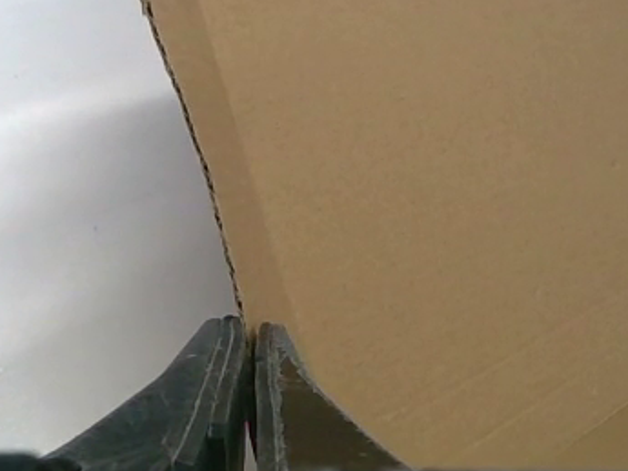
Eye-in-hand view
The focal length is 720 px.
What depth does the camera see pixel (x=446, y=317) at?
approx. 22.1cm
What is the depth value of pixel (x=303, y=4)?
approx. 20.5cm
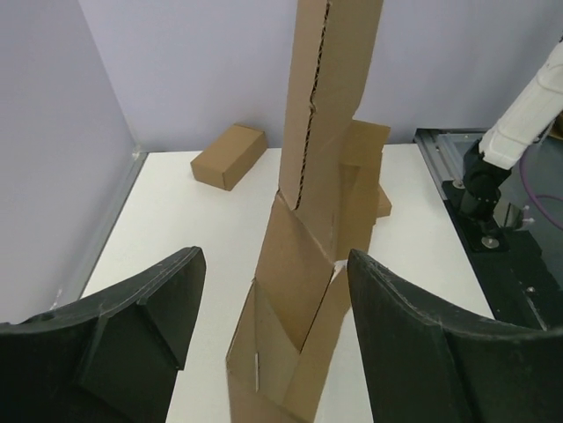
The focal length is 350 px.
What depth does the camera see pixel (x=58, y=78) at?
approx. 63.4cm
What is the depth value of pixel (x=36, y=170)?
approx. 57.1cm
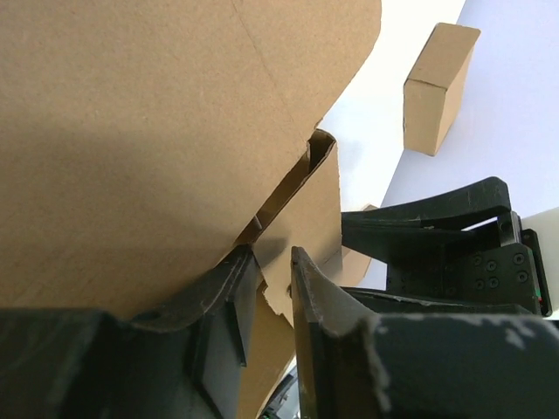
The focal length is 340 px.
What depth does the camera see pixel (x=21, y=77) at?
approx. 5.9cm
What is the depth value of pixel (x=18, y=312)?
approx. 3.4cm
